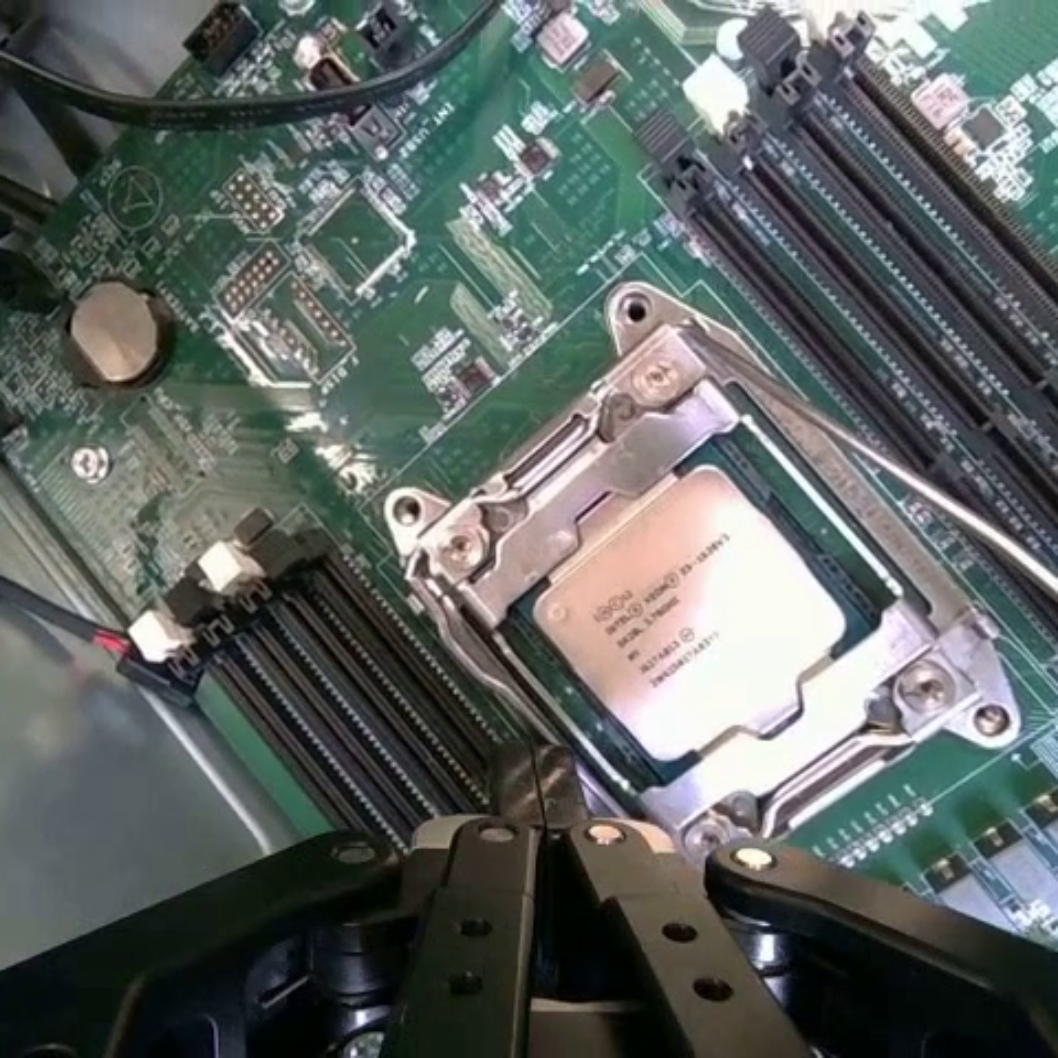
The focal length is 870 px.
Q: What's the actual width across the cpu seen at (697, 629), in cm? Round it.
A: Close to 4 cm.
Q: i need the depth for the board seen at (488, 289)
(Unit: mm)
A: Approximately 161 mm.
